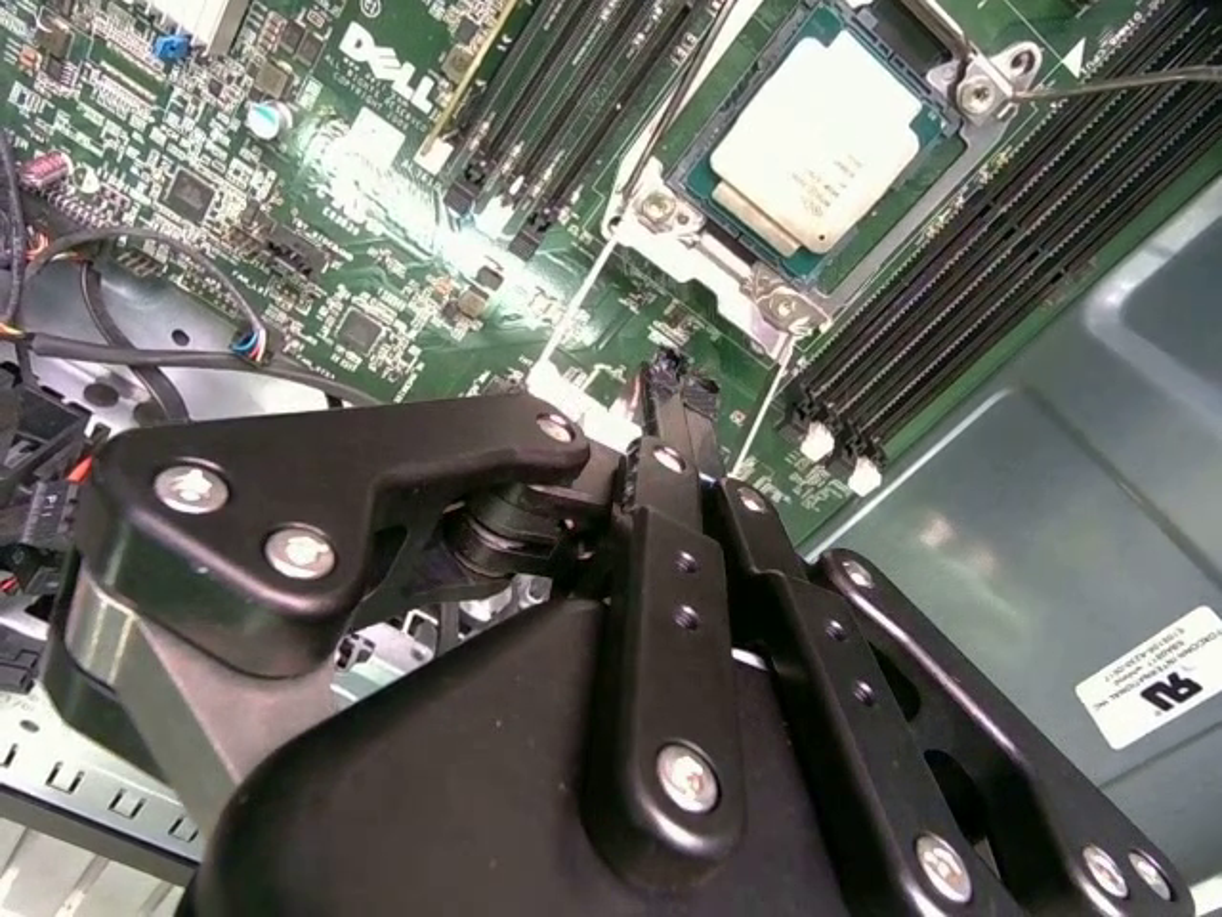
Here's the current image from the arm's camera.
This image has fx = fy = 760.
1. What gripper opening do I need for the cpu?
4.3 cm
